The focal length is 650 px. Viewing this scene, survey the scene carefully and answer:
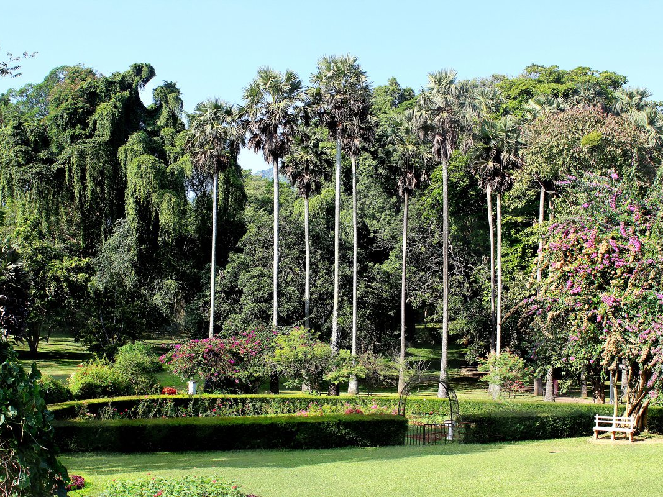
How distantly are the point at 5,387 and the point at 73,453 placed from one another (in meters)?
12.0

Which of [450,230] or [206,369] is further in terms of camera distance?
[450,230]

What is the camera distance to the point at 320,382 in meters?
28.4

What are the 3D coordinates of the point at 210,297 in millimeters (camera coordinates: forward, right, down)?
(33425, -6238, 2523)

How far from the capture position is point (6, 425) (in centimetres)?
486

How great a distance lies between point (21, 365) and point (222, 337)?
2617 centimetres

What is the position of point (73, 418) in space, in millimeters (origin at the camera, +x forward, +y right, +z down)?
(17867, -7184, 4723)

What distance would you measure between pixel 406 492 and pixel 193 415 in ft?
35.4

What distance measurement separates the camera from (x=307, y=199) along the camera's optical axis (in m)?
33.4

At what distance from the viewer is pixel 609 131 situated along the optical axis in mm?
28211

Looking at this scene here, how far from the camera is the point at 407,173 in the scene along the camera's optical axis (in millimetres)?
33916

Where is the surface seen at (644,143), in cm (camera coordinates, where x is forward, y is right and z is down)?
(2916, 1391, -465)

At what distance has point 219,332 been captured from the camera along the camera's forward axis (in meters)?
35.6

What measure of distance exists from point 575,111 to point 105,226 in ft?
84.1

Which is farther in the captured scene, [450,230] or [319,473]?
[450,230]

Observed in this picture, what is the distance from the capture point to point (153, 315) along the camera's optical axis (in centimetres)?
3559

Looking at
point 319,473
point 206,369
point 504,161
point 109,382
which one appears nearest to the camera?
point 319,473

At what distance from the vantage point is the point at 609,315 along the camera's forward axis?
17035mm

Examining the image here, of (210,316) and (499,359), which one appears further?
(210,316)

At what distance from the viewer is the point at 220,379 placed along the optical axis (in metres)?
27.0

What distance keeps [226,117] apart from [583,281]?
2120 centimetres

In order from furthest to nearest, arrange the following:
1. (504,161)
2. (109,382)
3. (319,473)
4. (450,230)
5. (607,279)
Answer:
(450,230)
(504,161)
(109,382)
(607,279)
(319,473)

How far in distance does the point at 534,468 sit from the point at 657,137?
88.4ft
